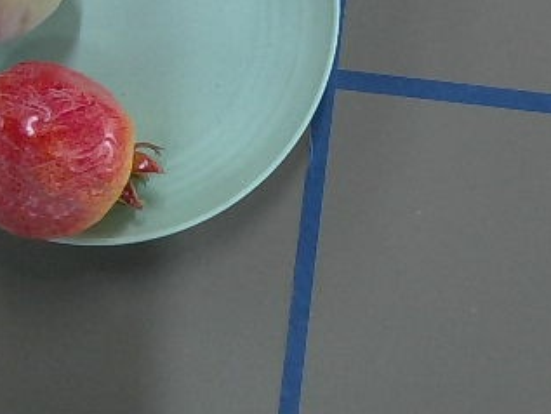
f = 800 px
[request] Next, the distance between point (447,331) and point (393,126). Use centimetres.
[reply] 10.8 cm
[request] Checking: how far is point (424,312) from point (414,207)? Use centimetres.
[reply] 5.3 cm
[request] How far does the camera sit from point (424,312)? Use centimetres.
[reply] 41.9 cm
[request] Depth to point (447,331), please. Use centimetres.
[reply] 42.0 cm
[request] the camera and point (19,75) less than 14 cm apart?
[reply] No
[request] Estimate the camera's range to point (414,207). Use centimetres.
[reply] 41.7 cm
